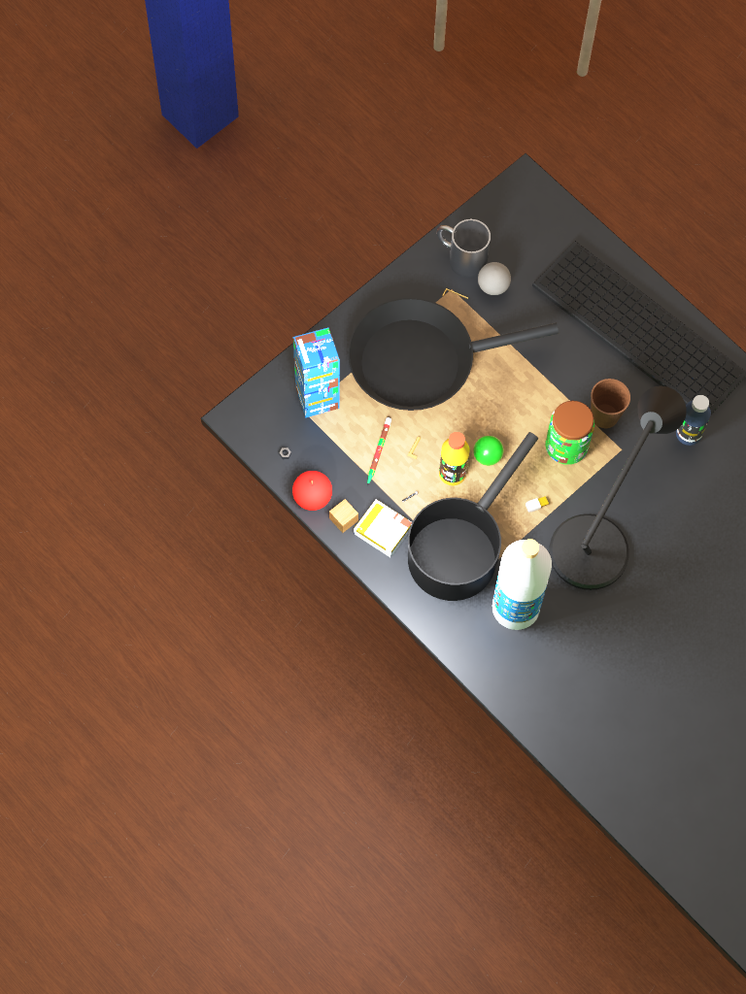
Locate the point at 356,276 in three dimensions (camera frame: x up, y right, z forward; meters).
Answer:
(0.550, -0.040, 5.079)

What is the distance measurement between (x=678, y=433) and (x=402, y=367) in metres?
0.542

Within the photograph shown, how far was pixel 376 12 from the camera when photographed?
5.377 m

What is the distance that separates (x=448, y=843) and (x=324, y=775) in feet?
1.037

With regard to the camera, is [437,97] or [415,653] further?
[437,97]

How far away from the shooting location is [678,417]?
3.697 meters

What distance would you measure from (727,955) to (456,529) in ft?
2.980

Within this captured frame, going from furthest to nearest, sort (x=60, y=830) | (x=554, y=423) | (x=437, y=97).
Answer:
(x=437, y=97), (x=60, y=830), (x=554, y=423)

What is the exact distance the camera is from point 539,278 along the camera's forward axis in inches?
157.47

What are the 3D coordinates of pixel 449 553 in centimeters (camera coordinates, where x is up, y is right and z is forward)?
(-10.6, 14.2, 378.9)

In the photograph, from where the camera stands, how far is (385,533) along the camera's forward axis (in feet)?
12.383

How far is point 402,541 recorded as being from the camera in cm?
380.0

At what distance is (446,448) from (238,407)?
1.422ft

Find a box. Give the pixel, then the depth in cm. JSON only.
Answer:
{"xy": [317, 372], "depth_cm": 372.5}

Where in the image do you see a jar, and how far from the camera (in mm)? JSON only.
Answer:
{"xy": [569, 432], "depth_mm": 3753}

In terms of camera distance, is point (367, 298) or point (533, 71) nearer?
point (367, 298)

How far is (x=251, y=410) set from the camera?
12.793ft

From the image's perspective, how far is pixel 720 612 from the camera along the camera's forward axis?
375.7 centimetres

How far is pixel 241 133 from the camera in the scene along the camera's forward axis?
5231 millimetres
